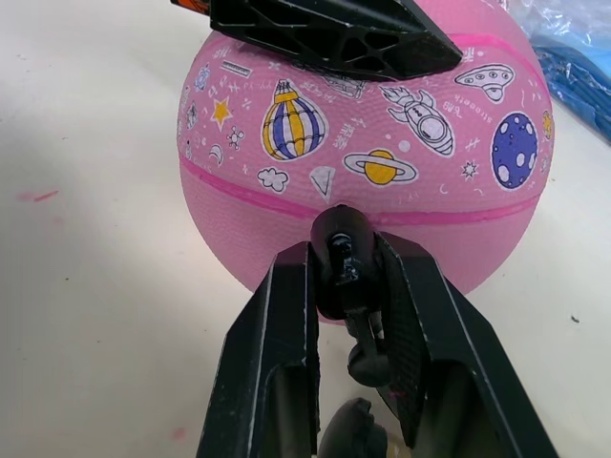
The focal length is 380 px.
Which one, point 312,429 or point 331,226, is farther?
point 331,226

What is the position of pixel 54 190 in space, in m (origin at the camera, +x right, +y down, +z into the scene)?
(-0.168, -0.024, 0.244)

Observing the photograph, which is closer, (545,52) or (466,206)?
(466,206)

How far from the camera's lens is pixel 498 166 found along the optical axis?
113 mm

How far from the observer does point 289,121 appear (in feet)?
0.361

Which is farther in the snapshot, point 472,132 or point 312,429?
point 472,132

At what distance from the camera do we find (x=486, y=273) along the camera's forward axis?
0.444 ft

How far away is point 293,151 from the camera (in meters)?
0.109

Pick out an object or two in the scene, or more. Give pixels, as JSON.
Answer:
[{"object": "needle", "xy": [342, 260]}]

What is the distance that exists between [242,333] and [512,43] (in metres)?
0.125

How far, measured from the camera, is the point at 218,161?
0.400ft

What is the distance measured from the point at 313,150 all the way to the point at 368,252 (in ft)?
0.121

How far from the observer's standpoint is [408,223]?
10.9 centimetres

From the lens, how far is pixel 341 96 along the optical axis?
0.109 meters

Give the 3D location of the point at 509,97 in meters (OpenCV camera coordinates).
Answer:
(0.062, -0.040, 0.114)

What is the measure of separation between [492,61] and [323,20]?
5.5 centimetres

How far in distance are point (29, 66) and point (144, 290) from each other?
24.7 centimetres

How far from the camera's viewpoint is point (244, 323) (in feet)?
0.224
